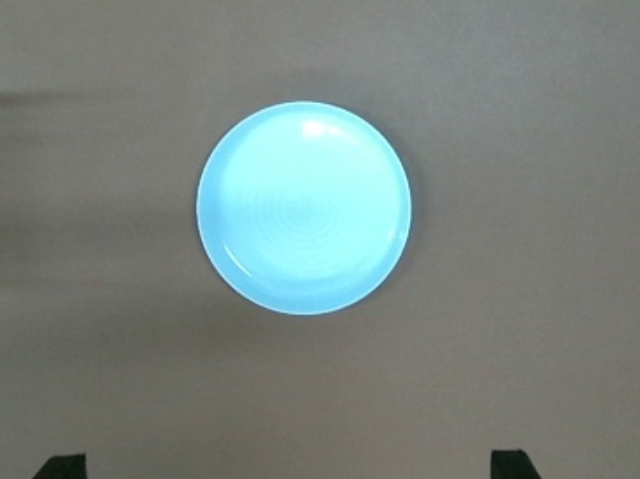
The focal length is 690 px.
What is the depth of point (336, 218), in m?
0.60
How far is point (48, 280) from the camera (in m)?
0.61
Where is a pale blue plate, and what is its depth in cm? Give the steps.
Location: (304, 212)
Edges: (197, 208), (411, 208)
Apparent size = 411 - 197 = 214 px
Actual size ≈ 18.5 cm
Distance from the camera = focal length × actual size / apparent size = 690 × 18.5 / 214 = 59.6 cm
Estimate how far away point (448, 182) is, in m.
0.60
